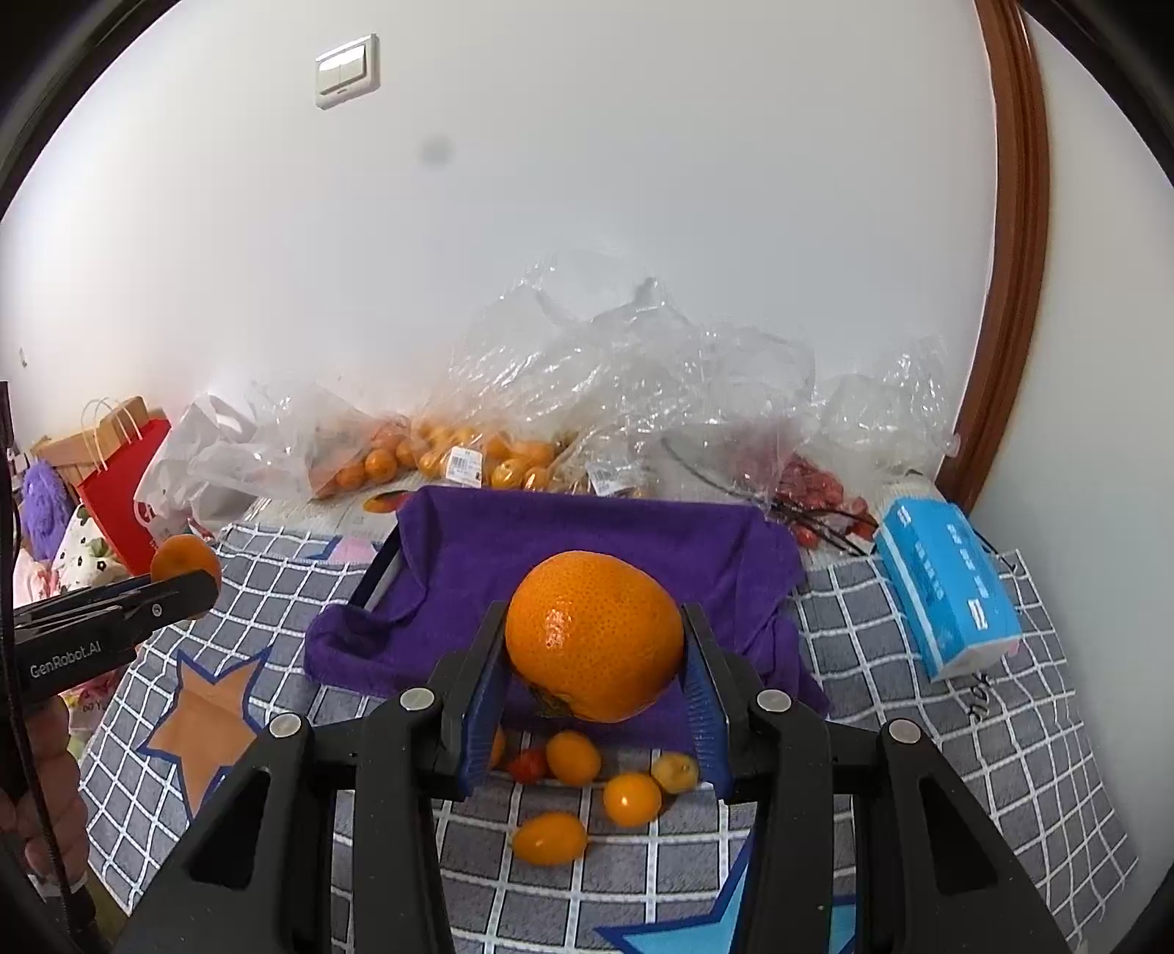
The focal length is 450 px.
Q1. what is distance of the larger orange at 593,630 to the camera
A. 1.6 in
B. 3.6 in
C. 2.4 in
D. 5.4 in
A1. B. 3.6 in

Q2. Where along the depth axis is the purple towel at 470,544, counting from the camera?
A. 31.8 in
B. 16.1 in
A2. B. 16.1 in

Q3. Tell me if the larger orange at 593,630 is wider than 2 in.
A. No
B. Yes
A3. A. No

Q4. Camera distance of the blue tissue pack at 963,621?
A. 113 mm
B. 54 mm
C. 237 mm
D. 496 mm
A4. C. 237 mm

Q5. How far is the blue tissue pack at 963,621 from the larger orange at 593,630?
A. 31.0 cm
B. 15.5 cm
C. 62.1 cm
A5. A. 31.0 cm

